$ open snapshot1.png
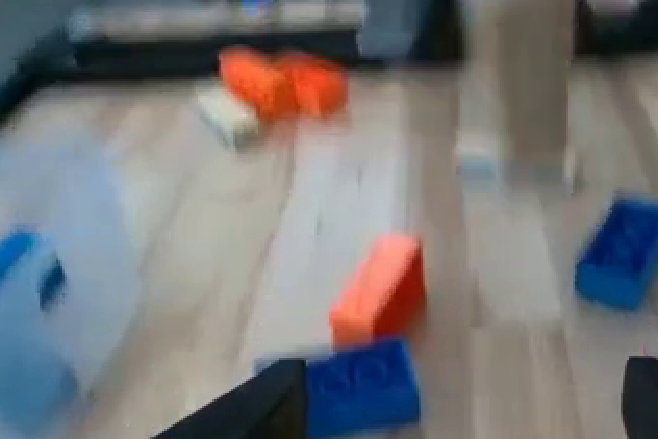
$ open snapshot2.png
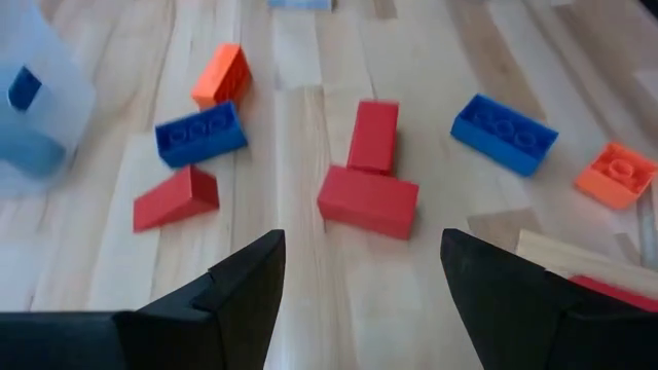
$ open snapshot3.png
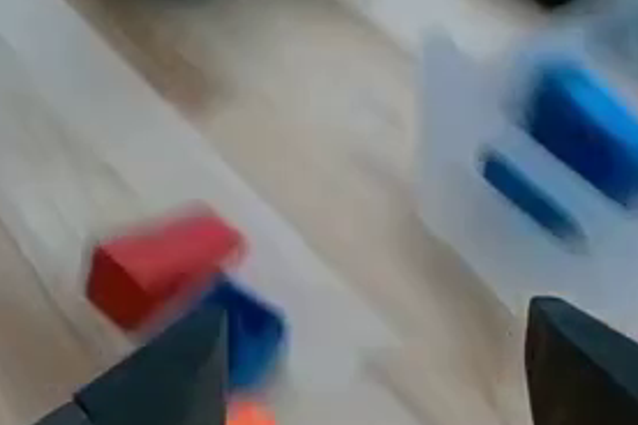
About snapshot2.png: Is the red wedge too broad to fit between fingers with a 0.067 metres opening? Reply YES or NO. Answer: NO
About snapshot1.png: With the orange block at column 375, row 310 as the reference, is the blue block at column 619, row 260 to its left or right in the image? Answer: right
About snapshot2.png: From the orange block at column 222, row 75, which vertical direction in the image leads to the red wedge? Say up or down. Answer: down
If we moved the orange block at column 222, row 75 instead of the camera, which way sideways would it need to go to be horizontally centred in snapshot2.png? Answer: right
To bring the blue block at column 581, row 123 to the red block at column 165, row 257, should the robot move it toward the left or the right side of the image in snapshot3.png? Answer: left
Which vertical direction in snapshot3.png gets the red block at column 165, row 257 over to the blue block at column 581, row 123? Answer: up
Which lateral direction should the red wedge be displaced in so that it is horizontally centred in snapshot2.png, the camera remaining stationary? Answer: right
